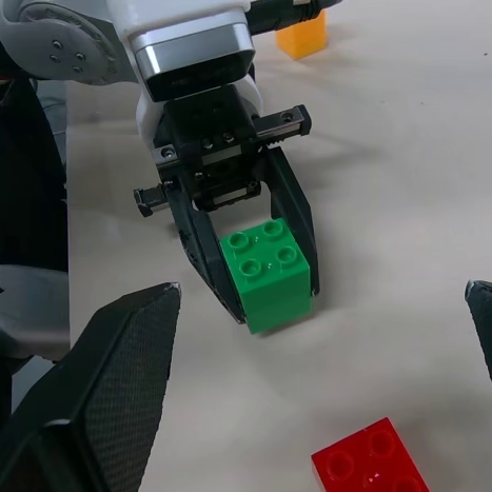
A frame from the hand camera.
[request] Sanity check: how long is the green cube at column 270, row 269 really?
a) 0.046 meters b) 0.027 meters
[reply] a) 0.046 meters
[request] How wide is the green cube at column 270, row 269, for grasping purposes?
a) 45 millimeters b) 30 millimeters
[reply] b) 30 millimeters
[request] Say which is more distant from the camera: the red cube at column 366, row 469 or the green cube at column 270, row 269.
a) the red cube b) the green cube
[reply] b) the green cube
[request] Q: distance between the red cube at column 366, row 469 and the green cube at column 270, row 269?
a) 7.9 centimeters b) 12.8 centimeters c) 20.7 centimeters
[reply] a) 7.9 centimeters
